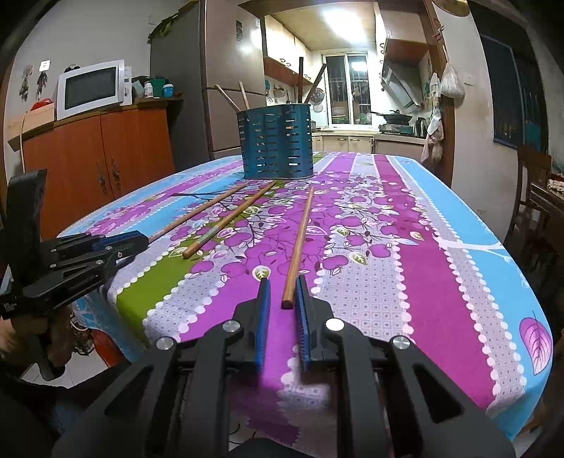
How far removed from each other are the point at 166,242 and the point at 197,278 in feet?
0.277

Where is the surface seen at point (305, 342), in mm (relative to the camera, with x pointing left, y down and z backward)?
(-8, 41, -74)

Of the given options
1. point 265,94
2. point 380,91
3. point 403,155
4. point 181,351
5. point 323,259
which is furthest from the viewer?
point 380,91

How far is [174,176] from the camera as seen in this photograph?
24.19 inches

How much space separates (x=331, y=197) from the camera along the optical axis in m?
0.282

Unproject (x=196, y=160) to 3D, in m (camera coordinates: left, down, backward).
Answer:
(0.484, -0.408, -1.092)

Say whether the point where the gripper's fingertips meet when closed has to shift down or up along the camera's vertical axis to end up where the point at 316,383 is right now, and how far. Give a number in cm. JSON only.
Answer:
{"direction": "down", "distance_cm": 2.8}

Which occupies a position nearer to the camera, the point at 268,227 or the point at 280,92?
the point at 268,227

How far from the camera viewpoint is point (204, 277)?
0.151 metres

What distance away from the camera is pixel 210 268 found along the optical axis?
0.161 meters

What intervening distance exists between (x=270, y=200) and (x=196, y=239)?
120 millimetres

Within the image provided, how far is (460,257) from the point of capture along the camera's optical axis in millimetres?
137

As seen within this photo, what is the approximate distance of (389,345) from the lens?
0.216 feet

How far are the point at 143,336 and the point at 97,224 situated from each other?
32.9 centimetres

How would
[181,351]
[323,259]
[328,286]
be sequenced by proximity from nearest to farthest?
1. [181,351]
2. [328,286]
3. [323,259]

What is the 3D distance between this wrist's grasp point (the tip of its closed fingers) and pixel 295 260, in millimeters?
29

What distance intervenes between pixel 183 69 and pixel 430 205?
52.29 inches

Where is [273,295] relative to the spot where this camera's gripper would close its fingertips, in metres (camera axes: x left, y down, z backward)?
(0.007, 0.002, -0.001)

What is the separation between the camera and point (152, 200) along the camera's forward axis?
38.0cm

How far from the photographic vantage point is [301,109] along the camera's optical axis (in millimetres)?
328

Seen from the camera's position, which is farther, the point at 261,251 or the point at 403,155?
the point at 403,155

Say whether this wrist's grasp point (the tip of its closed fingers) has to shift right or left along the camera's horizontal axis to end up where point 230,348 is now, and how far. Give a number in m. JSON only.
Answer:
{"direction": "left", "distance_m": 0.021}

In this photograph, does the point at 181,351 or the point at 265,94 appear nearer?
the point at 181,351

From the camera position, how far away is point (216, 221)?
24.5cm

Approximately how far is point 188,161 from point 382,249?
1.228 m

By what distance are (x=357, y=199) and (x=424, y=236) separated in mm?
114

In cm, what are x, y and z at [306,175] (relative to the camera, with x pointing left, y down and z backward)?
(-4.3, -10.6, -39.1)
